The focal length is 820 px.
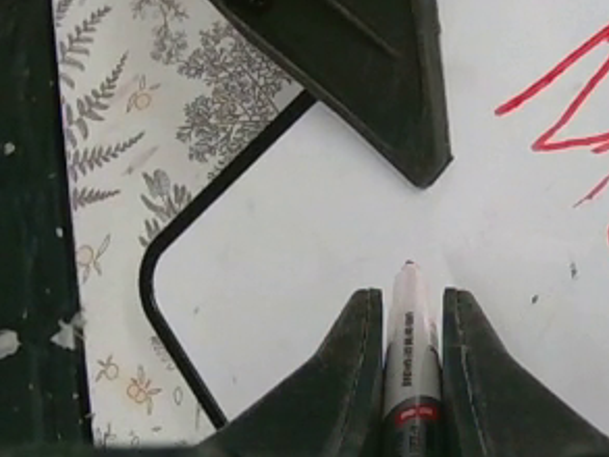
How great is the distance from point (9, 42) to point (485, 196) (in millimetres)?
280

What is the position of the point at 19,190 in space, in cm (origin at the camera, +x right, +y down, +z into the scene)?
(-12.4, -1.7, 38.3)

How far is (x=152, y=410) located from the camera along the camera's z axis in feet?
1.080

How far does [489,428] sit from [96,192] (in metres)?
0.304

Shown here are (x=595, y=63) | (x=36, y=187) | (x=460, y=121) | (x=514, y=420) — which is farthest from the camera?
(x=36, y=187)

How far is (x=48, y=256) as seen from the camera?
0.368 m

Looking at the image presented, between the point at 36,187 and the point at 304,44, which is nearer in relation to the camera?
the point at 304,44

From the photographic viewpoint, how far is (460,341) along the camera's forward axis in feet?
0.386

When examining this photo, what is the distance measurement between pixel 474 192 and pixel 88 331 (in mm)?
190

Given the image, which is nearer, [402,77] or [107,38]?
[402,77]

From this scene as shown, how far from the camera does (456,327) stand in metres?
0.125

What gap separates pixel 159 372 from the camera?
0.333m

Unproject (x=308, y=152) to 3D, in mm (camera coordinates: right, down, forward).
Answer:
(2, -23, 251)

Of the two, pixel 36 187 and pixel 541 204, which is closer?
pixel 541 204

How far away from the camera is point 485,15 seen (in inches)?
8.57

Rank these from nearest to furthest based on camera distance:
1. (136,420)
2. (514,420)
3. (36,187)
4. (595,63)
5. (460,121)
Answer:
(514,420) → (595,63) → (460,121) → (136,420) → (36,187)

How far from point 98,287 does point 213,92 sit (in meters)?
0.096

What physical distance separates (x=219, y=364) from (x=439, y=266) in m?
0.083

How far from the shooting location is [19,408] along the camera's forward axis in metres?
0.348

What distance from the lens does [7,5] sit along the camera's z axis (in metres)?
0.419

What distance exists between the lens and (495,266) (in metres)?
0.221

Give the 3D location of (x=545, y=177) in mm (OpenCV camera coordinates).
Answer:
(65, -14, 212)
